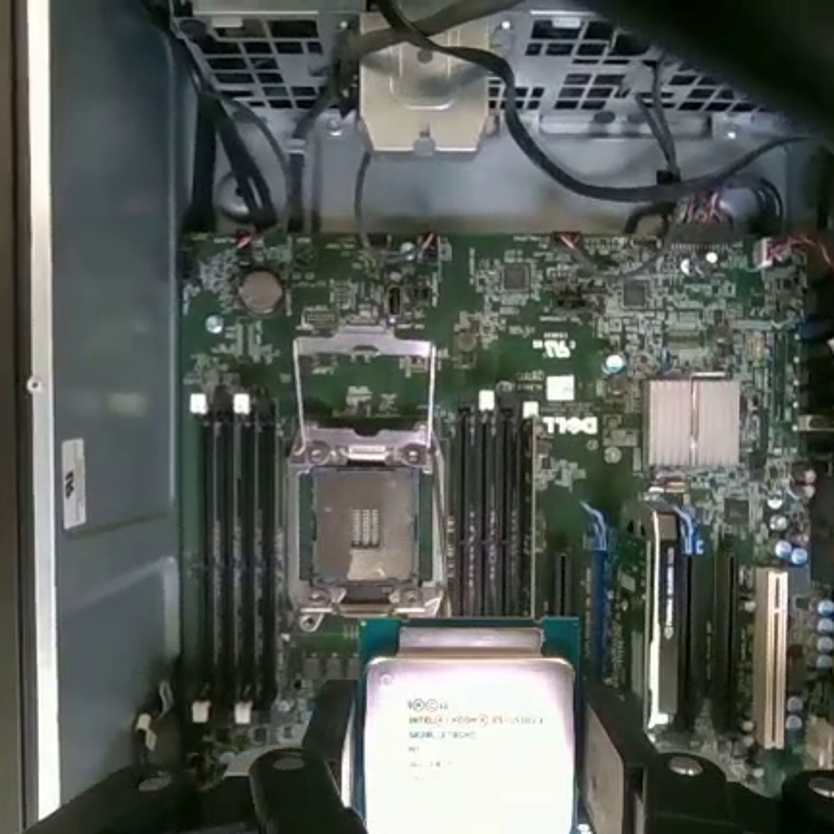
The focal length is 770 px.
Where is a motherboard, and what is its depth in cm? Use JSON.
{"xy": [441, 425], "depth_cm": 37.1}
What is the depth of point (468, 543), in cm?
37.1
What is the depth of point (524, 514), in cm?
36.9
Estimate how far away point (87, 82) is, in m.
0.25
